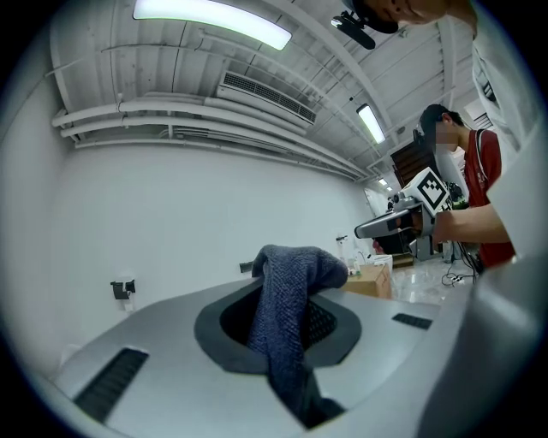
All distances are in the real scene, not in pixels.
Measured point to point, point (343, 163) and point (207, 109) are 284 centimeters apart.
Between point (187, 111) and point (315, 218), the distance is 213 centimeters.
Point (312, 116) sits 145 centimeters from the camera.
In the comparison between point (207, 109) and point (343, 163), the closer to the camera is point (207, 109).
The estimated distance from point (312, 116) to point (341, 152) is 167 centimeters.
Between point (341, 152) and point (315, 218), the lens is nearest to point (315, 218).
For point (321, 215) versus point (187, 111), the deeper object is point (321, 215).
